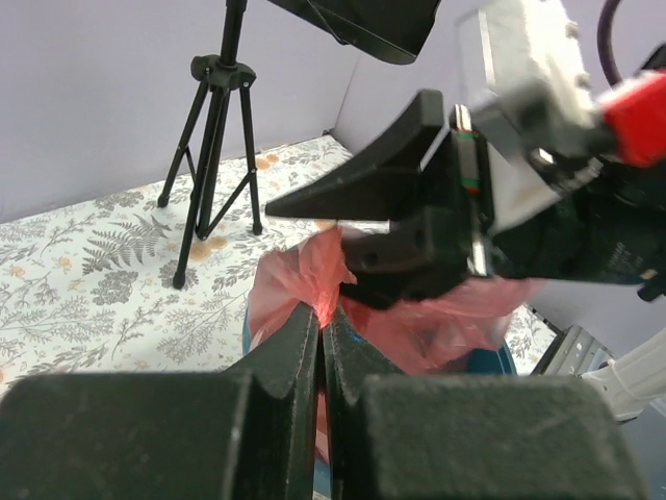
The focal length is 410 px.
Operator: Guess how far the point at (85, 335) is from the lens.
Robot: About 0.538 m.
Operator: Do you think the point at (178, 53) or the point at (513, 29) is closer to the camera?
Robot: The point at (513, 29) sits closer.
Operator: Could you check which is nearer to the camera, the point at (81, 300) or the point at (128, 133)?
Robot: The closer one is the point at (81, 300).
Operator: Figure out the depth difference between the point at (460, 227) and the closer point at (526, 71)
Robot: Around 0.049 m deeper.
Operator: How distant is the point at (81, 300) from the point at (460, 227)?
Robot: Roughly 0.572 m.
